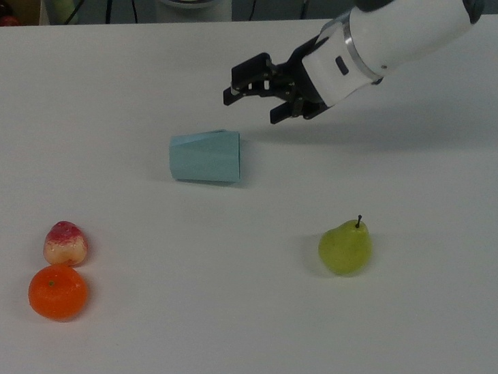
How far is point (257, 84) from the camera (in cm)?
80.2
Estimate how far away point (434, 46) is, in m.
0.663
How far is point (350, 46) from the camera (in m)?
0.693
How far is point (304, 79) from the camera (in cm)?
75.6
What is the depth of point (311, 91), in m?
0.765
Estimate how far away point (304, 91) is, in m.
0.768
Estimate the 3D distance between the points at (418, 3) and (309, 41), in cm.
15.9
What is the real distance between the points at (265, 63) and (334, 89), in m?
0.116
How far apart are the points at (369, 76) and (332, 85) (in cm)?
5.6
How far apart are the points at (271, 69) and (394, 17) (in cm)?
17.6
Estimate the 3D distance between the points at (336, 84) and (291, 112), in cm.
18.3
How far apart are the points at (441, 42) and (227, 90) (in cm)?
29.3
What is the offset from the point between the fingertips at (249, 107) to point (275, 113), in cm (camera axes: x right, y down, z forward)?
3.9, 0.4, 2.0
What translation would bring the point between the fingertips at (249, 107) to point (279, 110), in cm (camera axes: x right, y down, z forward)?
4.4, 0.1, 1.5
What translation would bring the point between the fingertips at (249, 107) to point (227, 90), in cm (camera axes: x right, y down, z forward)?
-3.1, -1.3, -4.4
